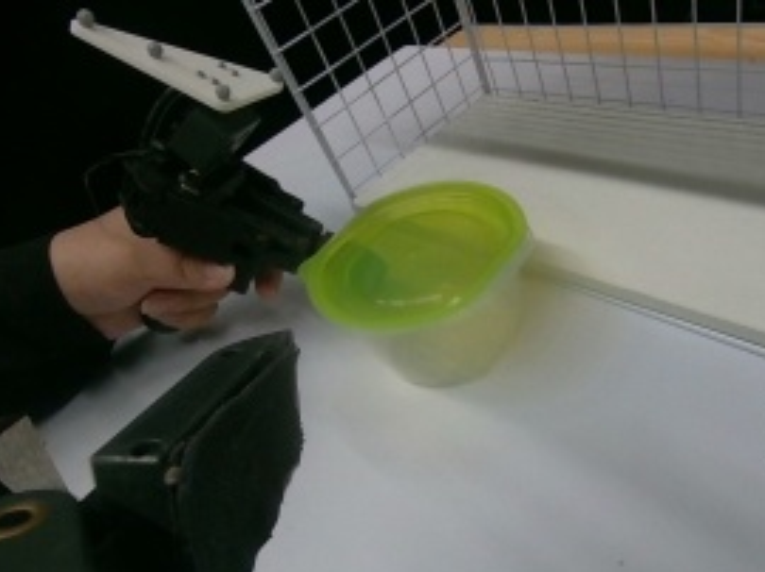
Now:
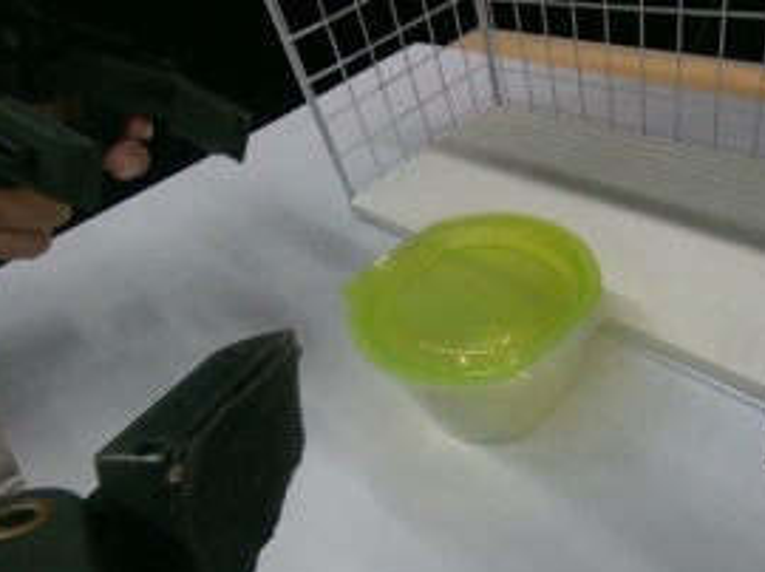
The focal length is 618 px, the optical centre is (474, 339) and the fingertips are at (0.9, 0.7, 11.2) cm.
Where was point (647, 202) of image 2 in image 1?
[635, 170]
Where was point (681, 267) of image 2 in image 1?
[670, 227]
